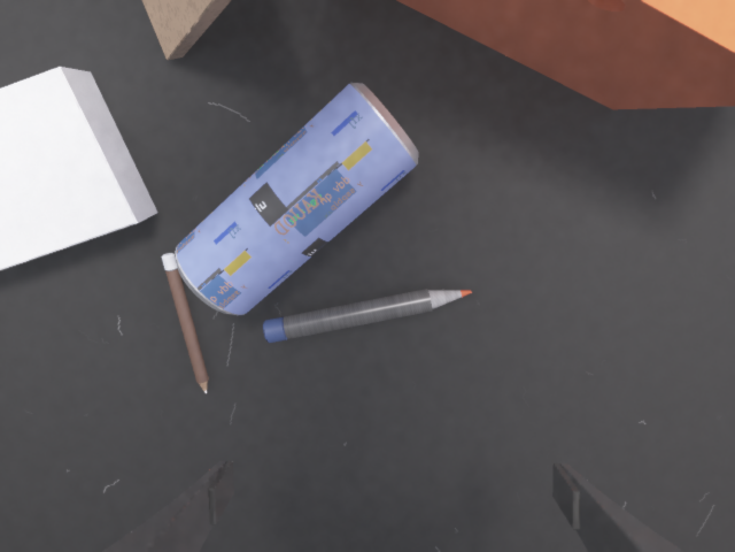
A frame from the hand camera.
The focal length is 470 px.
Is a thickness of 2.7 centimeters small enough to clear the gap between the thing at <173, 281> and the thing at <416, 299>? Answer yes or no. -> yes
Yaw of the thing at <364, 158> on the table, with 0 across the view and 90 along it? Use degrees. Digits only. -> 41
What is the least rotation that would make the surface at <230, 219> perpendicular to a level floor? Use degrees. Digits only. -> 48
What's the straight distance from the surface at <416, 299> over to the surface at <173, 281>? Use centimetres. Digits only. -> 14.7
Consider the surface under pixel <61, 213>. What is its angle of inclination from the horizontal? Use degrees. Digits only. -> 0
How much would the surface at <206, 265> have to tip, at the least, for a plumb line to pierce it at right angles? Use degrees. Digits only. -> 20
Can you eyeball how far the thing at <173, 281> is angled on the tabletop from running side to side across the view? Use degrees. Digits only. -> 83
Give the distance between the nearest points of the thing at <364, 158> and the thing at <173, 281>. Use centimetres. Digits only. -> 1.7
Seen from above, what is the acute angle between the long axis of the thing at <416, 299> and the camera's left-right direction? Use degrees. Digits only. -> 11
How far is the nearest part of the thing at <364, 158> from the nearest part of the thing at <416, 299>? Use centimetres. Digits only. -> 2.0
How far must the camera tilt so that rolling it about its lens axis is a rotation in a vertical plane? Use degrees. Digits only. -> 71
